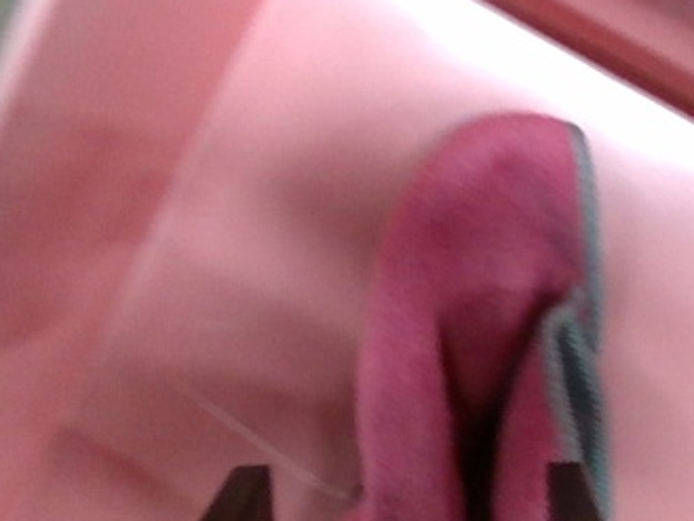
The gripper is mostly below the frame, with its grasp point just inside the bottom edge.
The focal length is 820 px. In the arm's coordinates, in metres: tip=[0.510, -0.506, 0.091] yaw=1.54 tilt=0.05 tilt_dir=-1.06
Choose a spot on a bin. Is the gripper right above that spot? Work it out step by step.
Bin: at (484, 9)
Going straight down, the gripper lands at: (429, 412)
Gap right in the picture ~ 0.014 m
Gap up in the picture ~ 0.103 m
Picture right, in the arm's axes = (cos(yaw), sin(yaw)) = (cos(1.54), sin(1.54)) = (0.031, 1.000)
Picture up, in the arm's axes = (-sin(yaw), cos(yaw)) = (-1.000, 0.031)
Move = gap right * picture right + gap up * picture up = 0.014 * (0.031, 1.000) + 0.103 * (-1.000, 0.031) = (-0.103, 0.017) m
Target = tip + move = (0.510, -0.506) + (-0.103, 0.017) = (0.407, -0.489) m
Distance to move = sqrt((-0.103)**2 + 0.017**2) = 0.104 m
Lined up (within 0.02 m)? 0.104 >= 0.02, so no
